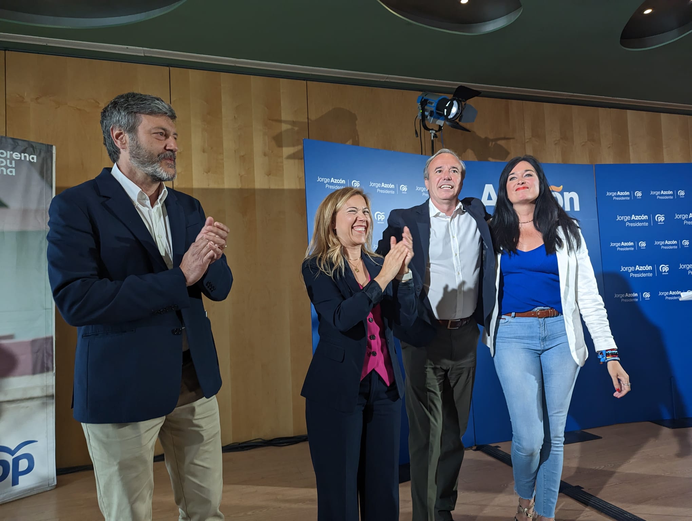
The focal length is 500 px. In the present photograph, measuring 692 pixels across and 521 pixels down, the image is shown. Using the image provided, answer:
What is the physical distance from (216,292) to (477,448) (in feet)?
9.44

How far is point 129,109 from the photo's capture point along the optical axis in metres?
1.64

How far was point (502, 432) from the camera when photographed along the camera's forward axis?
3906 millimetres

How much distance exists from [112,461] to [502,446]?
3.15 m

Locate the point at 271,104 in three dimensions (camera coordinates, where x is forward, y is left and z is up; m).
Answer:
(4.42, 0.65, 1.38)

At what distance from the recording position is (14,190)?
128 inches

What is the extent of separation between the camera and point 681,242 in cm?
434

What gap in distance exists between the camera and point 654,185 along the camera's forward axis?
436cm

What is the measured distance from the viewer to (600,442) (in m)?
3.87

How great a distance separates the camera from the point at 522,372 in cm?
225

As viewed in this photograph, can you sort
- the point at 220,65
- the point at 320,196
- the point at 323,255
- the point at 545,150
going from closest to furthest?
the point at 323,255 → the point at 320,196 → the point at 220,65 → the point at 545,150

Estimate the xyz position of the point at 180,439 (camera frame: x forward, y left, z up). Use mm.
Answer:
(1662, 549, -593)

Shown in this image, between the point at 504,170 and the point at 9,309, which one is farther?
the point at 9,309

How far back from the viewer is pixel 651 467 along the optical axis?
10.9 feet

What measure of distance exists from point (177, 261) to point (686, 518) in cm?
278

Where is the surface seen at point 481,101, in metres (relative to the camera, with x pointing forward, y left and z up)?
(5.09, -1.38, 1.61)

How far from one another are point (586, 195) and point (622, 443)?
198 centimetres

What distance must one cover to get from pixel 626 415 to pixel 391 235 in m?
3.17

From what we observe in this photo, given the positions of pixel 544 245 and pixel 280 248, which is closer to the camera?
pixel 544 245

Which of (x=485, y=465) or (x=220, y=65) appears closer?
(x=485, y=465)

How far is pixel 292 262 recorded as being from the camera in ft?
14.6

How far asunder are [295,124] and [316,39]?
788 millimetres

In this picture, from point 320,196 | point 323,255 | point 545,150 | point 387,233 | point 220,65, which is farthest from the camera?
point 545,150
